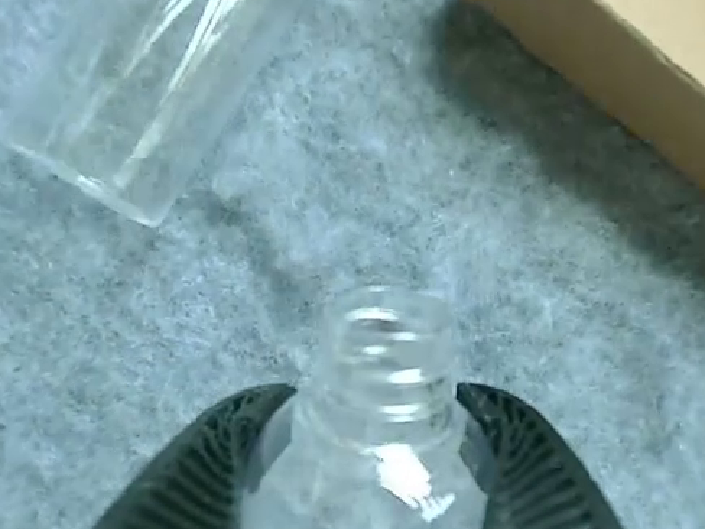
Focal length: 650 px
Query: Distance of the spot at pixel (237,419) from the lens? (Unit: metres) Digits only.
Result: 0.106
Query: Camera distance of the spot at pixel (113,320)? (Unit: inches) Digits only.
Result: 7.0
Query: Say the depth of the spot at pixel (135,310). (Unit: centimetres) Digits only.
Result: 17.9
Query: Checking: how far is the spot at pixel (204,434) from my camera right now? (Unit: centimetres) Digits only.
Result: 10.2
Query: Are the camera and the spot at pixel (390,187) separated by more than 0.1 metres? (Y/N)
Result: Y.
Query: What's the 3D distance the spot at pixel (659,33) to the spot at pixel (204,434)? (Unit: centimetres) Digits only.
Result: 16.8
